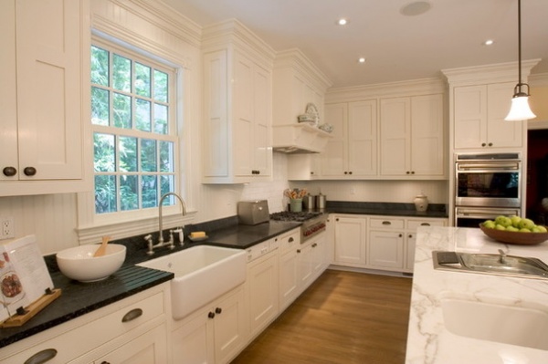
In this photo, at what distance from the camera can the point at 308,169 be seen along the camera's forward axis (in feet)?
14.7

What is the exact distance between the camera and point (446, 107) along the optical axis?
4.13m

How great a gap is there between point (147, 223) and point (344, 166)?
322 cm

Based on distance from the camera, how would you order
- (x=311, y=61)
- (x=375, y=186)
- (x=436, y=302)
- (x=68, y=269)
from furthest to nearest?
(x=375, y=186), (x=311, y=61), (x=68, y=269), (x=436, y=302)

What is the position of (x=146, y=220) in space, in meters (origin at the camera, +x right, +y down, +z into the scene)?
(-0.95, 0.29, 2.31)

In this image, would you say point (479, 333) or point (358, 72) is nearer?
point (479, 333)

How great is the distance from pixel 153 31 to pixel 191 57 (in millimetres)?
426

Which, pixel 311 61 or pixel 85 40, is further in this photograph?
pixel 311 61

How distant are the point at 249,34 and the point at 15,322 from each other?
263cm

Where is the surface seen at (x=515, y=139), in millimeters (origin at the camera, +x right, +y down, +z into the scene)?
(2818, -501, 3615)

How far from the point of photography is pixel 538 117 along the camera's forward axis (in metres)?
3.95

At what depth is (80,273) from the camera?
149cm

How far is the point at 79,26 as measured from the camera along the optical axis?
159 cm

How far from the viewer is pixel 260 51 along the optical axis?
10.3ft

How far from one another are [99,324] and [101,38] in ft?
5.79

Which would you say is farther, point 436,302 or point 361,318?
point 361,318

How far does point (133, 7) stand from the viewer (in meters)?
2.16

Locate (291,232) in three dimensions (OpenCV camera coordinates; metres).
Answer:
(0.18, 0.52, 3.19)

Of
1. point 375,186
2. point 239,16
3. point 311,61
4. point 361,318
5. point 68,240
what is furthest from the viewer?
point 375,186

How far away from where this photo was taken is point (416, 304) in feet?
3.96

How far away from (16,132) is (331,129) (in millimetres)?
3625

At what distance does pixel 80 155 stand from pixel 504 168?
164 inches

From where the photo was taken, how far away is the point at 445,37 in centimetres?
293
